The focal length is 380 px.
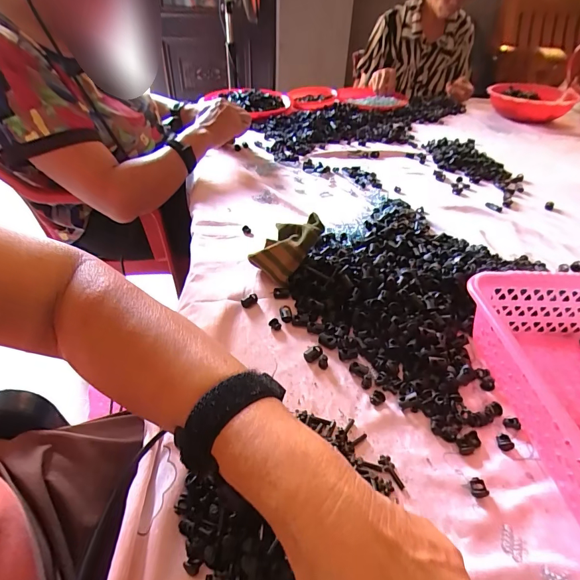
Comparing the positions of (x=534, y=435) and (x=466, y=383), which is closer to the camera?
(x=534, y=435)

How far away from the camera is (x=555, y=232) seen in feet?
2.07

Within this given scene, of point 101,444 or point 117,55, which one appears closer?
point 101,444

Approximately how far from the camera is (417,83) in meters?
1.34

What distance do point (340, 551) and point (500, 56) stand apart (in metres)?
2.77

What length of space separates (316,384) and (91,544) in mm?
241

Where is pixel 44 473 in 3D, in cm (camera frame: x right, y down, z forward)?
(-22.9, 17.1, 35.0)

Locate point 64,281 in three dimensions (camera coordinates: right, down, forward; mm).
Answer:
(-145, -6, 241)

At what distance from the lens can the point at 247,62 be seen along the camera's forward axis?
1.86 meters

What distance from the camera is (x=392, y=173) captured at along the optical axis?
771 mm

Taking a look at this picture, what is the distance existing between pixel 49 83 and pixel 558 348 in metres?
0.81

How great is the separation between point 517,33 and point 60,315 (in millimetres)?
2899

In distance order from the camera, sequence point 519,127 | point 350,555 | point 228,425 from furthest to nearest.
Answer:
point 519,127, point 228,425, point 350,555

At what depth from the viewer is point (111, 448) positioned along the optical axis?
37.1 cm

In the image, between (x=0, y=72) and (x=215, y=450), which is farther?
(x=0, y=72)

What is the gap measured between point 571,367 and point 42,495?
0.53 meters

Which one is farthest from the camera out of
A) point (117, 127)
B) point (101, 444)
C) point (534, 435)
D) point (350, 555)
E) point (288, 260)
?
point (117, 127)

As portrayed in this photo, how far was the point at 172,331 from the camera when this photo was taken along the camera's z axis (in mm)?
235

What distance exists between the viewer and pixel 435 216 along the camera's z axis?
647mm

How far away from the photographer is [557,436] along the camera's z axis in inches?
11.16

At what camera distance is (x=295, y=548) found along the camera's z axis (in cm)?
17.5

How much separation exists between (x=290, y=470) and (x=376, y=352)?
238 mm

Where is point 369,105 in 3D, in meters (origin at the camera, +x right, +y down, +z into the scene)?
(0.225, -0.524, 1.065)
